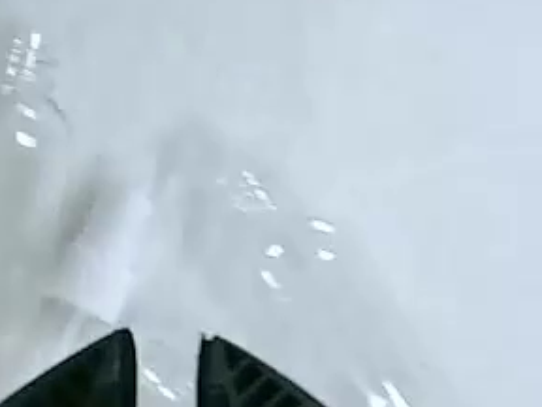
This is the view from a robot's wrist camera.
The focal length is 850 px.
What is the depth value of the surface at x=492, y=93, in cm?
That's 31 cm.
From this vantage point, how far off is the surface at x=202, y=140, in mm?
It's about 266 mm away.
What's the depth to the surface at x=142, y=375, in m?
The surface at x=142, y=375 sits about 0.25 m away.
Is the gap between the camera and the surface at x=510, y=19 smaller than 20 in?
Yes
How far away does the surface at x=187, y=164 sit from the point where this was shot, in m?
0.26 m.
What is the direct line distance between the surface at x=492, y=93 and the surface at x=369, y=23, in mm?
About 50 mm, straight-line.
